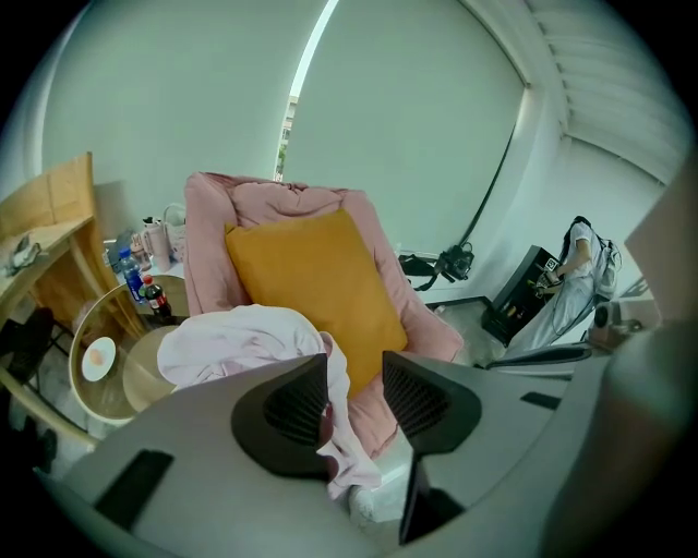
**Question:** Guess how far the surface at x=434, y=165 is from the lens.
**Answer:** Looks like 34.6in.

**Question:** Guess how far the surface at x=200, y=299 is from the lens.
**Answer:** Looks like 9.5in.

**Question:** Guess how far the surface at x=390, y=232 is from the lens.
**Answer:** Looks like 42.8in.

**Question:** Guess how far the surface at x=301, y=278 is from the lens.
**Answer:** Looks like 13.7in.

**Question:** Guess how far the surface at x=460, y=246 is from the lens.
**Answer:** Looks like 57.8in.

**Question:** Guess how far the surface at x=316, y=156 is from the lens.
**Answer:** Looks like 25.9in.

